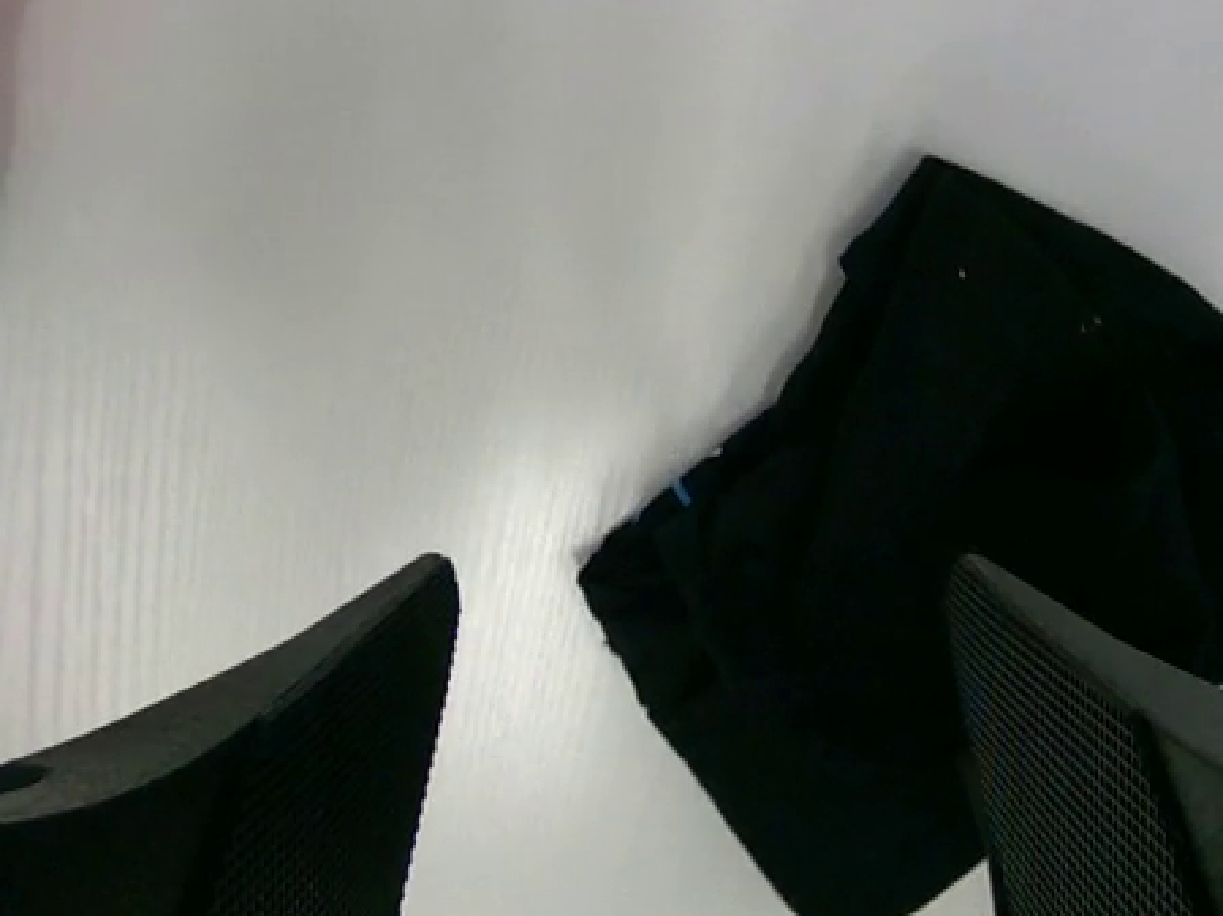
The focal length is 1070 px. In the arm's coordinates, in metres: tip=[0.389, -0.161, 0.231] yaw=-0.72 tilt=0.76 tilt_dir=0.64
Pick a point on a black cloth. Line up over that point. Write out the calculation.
Black cloth: at (1012, 392)
Where the gripper would land: (578, 425)
Offset right in the image ≈ 0.133 m
Offset up in the image ≈ 0.013 m
Image right, in the arm's axes = (cos(yaw), sin(yaw)) = (cos(-0.72), sin(-0.72)) = (0.752, -0.659)
Image up, in the arm's axes = (-sin(yaw), cos(yaw)) = (0.659, 0.752)
Move = offset right × image right + offset up × image up = 0.133 × (0.752, -0.659) + 0.013 × (0.659, 0.752) = (0.109, -0.078) m
Goal = tip + move = (0.389, -0.161) + (0.109, -0.078) = (0.498, -0.239) m
Distance to move = √(0.109² + (-0.078)²) = 0.134 m
Already lined up (within 0.02 m)? 0.134 ≥ 0.02, so no
